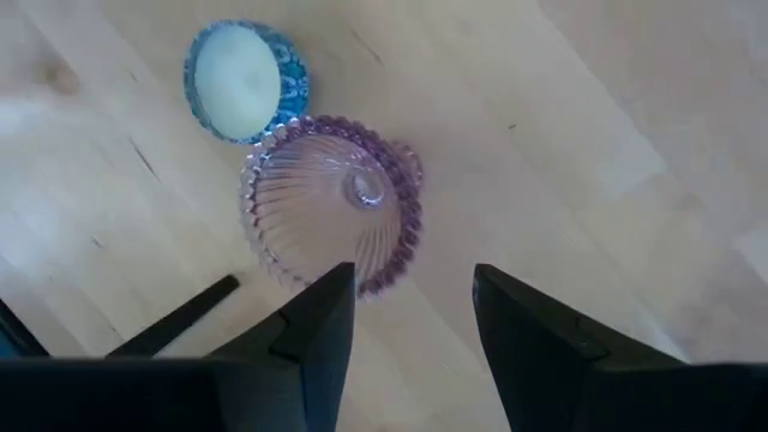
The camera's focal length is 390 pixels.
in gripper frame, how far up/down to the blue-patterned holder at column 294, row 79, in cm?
up: 5.1

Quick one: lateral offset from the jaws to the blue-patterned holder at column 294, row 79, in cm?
left: 5.4

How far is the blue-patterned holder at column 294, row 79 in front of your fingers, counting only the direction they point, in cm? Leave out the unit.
10.9

